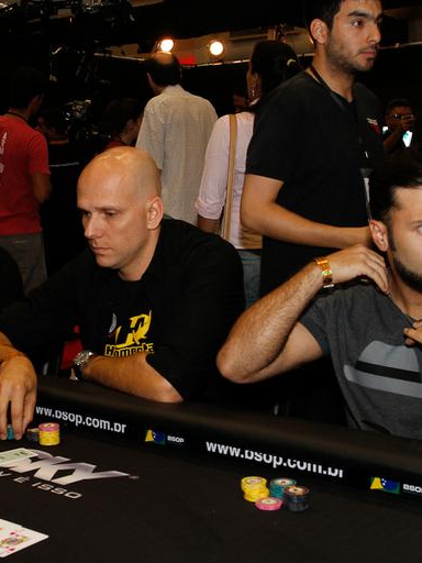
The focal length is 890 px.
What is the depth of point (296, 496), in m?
1.605
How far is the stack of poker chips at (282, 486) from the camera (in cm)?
165.5
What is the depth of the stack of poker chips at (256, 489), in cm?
165.7
